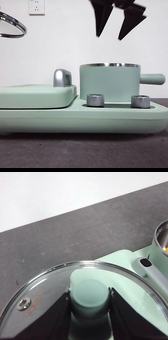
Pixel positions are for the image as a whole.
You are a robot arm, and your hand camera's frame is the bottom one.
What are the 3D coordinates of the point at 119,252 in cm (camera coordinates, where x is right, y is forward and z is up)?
(8.7, 38.2, 0.9)

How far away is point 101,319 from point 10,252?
0.515m

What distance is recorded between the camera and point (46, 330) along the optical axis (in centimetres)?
7.2

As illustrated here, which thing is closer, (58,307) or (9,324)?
(58,307)

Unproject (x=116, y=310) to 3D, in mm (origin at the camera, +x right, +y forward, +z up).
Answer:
(18, 87, -30)

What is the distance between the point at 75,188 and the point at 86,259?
31.2cm

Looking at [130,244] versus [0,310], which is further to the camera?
[130,244]

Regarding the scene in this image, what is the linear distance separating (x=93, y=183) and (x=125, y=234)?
0.852ft

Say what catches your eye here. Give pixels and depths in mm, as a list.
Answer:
- lid (45, 294): 166 mm

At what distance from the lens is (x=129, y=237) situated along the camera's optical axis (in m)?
0.545

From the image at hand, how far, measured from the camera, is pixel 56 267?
186mm

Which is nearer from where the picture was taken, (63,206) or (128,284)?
(128,284)

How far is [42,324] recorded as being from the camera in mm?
77

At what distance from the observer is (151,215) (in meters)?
0.617

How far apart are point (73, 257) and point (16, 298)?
34.7 cm

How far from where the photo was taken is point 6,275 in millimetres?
484

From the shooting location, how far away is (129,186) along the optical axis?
28.74 inches

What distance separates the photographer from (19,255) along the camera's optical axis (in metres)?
0.535
